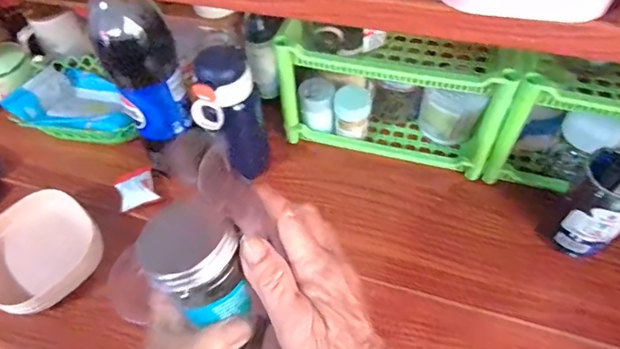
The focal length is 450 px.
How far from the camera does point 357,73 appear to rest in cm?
54.4

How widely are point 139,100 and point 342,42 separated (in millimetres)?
251

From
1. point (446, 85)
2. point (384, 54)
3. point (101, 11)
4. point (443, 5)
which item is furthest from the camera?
point (384, 54)

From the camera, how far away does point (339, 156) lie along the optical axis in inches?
26.47

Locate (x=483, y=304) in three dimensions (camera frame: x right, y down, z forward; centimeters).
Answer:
(21.4, 16.0, 56.4)

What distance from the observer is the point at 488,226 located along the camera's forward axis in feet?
2.02

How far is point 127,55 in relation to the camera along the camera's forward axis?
0.50m

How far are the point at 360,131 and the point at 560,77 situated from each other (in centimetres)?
25.0

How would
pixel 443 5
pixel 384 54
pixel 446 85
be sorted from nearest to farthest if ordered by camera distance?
pixel 443 5 < pixel 446 85 < pixel 384 54

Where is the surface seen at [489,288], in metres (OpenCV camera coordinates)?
(0.225, 0.142, 0.573)

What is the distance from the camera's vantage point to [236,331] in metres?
0.26

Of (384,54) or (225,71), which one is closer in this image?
(225,71)

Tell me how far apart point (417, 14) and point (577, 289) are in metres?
0.46

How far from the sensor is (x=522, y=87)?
0.48 metres

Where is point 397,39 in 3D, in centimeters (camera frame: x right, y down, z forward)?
(11.4, -17.6, 59.0)

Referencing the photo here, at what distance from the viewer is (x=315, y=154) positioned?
2.186ft

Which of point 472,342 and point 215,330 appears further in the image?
point 472,342

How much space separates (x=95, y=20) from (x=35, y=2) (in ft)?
1.20

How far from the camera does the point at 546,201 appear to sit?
608 mm

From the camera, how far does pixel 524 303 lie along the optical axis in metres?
0.56

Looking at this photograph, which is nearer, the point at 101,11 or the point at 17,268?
the point at 101,11

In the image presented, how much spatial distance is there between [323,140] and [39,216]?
0.40m

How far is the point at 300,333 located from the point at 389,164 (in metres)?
0.46
